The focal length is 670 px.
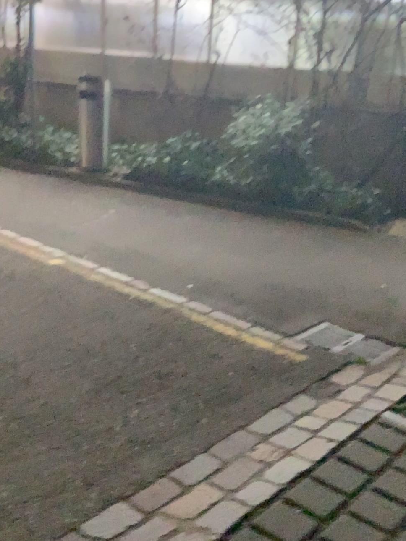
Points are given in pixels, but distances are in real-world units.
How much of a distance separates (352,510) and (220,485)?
0.48m

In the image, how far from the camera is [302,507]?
7.65 feet

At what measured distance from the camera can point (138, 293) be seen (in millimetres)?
4340

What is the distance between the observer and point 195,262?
493cm

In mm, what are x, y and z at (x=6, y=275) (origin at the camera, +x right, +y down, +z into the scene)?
(-1321, 31, 4530)

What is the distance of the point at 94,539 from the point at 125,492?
0.29 metres

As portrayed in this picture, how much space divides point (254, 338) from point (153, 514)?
5.62 ft

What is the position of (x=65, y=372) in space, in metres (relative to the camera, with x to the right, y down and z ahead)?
(-0.66, 0.49, 3.21)

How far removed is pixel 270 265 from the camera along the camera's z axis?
16.2 ft

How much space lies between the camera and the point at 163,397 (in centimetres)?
308

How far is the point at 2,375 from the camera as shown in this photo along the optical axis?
3113mm

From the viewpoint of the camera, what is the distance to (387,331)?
4.17 m

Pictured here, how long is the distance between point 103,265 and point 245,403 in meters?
2.06

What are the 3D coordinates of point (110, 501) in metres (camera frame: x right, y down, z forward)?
(-0.32, 0.80, 2.31)

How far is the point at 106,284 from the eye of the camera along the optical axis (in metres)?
4.48

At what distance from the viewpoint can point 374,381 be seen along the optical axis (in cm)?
343
